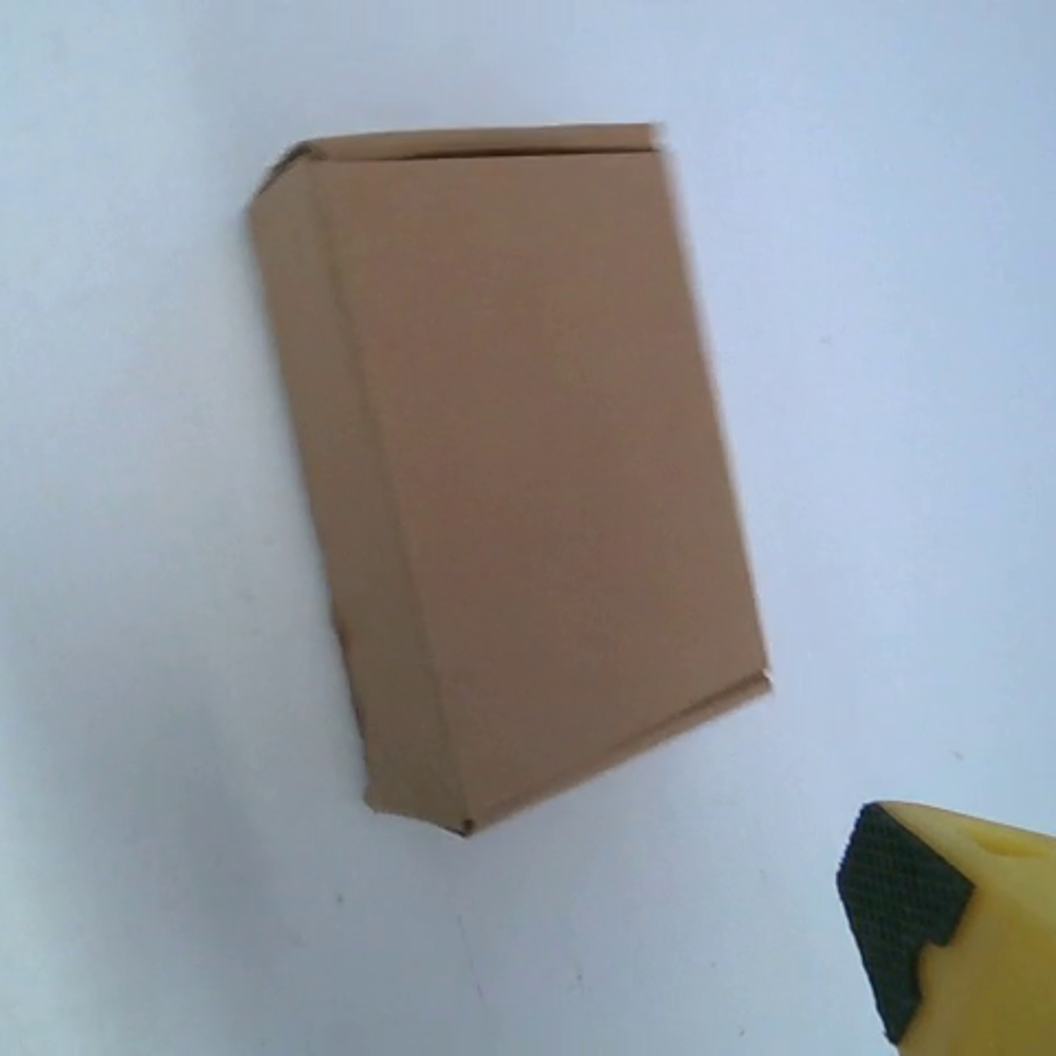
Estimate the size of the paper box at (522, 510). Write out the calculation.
Physical size ≈ 14.9 cm
Endpoints: (444, 130), (579, 781)
Size in the image = √((579 − 444)² + (781 − 130)²) = 665 px
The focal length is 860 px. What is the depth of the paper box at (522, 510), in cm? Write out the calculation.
Depth = focal length × physical size ÷ size in the image = 860 × 14.9 ÷ 665 = 19.3 cm
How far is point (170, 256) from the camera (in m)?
0.20
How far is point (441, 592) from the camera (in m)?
0.18
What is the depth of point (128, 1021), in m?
0.19
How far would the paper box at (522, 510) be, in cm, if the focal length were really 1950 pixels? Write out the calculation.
Depth = focal length × physical size ÷ size in the image = 1950 × 14.9 ÷ 665 = 43.7 cm
